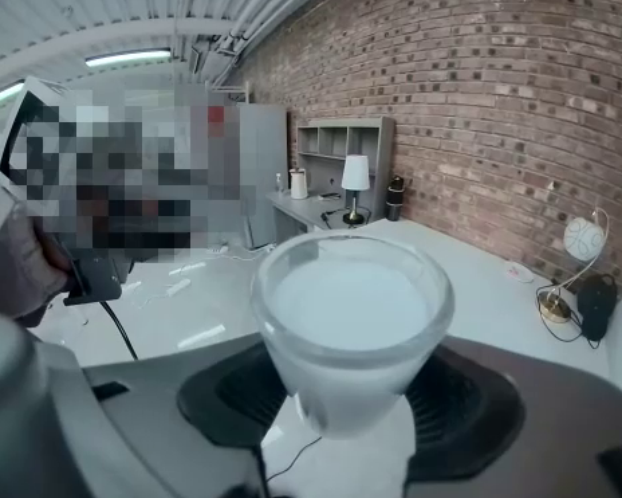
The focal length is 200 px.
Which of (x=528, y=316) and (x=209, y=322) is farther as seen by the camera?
(x=209, y=322)

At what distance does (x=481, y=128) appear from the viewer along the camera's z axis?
1.991ft

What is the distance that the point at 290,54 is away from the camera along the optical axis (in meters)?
1.538

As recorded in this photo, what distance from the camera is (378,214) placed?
1.208 m

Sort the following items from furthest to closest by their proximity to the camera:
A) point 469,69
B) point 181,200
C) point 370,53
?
point 370,53
point 469,69
point 181,200

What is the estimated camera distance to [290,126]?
1899 mm

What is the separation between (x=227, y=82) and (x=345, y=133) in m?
3.899

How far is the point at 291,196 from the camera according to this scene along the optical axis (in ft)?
5.111

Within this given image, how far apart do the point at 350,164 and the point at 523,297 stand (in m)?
0.979

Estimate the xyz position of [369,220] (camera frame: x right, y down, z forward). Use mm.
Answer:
(348, -169, 1175)

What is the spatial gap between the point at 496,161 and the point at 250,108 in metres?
1.897

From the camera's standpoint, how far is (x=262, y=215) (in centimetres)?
211.8

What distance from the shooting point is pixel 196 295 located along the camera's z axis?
154.4 cm

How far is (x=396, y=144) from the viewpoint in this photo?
1.019m

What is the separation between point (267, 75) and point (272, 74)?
6.61 inches

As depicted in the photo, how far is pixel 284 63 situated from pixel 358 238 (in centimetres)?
248.8

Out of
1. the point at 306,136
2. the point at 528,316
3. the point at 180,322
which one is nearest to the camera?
the point at 528,316

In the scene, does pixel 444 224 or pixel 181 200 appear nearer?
pixel 181 200

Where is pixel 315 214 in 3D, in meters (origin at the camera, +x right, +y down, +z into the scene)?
(0.027, -0.217, 1.259)

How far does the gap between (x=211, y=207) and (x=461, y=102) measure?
109.3 cm

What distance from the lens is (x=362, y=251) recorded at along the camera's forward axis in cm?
7.8

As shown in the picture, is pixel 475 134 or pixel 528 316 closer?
pixel 528 316

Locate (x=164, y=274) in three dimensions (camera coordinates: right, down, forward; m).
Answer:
(-1.378, 0.248, 1.754)
